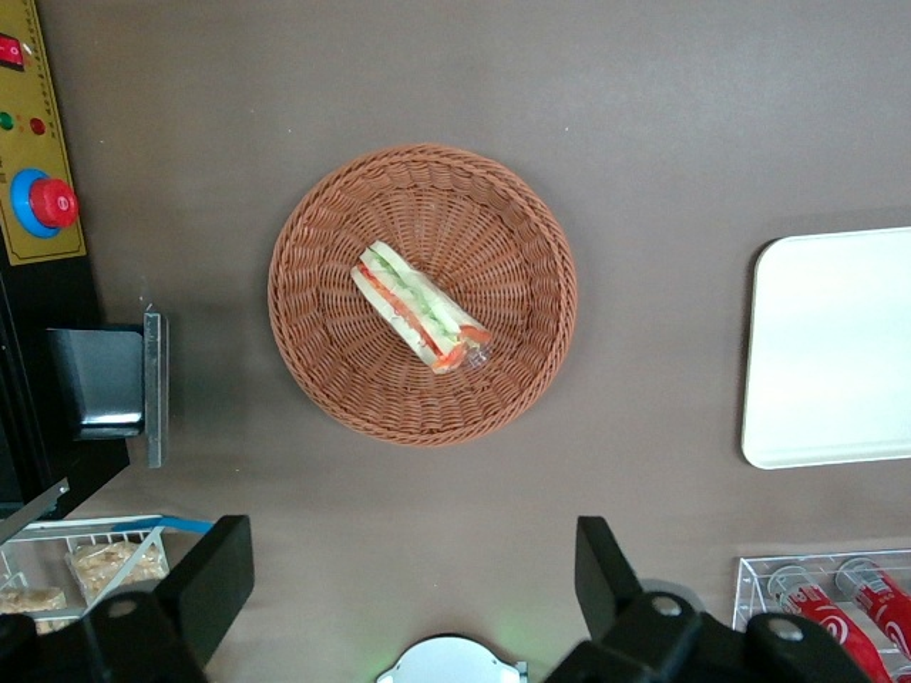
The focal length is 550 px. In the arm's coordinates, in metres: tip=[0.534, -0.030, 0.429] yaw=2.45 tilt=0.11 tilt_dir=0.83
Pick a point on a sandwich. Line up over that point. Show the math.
Sandwich: at (420, 305)
Spot straight below the gripper: (445, 305)
Error right in the image ≈ -0.022 m
Error up in the image ≈ 0.000 m
Image right, in the arm's axes = (cos(yaw), sin(yaw)) = (cos(2.45), sin(2.45)) = (-0.770, 0.638)
Image up, in the arm's axes = (-sin(yaw), cos(yaw)) = (-0.638, -0.770)
Move = error right * image right + error up * image up = -0.022 * (-0.770, 0.638) + 0.000 * (-0.638, -0.770) = (0.017, -0.014) m
Target = tip + move = (0.534, -0.030) + (0.017, -0.014) = (0.551, -0.044) m
Length of the move = sqrt(0.017^2 + (-0.014)^2) = 0.022 m
Already lined up (within 0.02 m)? 0.022 >= 0.02, so no
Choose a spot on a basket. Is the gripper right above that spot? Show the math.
Basket: at (329, 357)
Spot straight below the gripper: (445, 305)
Error right in the image ≈ -0.124 m
Error up in the image ≈ -0.069 m
Image right, in the arm's axes = (cos(yaw), sin(yaw)) = (cos(2.45), sin(2.45)) = (-0.770, 0.638)
Image up, in the arm's axes = (-sin(yaw), cos(yaw)) = (-0.638, -0.770)
Move = error right * image right + error up * image up = -0.124 * (-0.770, 0.638) + (-0.069) * (-0.638, -0.770) = (0.140, -0.026) m
Target = tip + move = (0.534, -0.030) + (0.140, -0.026) = (0.674, -0.056) m
Length of the move = sqrt(0.140^2 + (-0.026)^2) = 0.142 m
Lined up (within 0.02 m)? 0.142 >= 0.02, so no
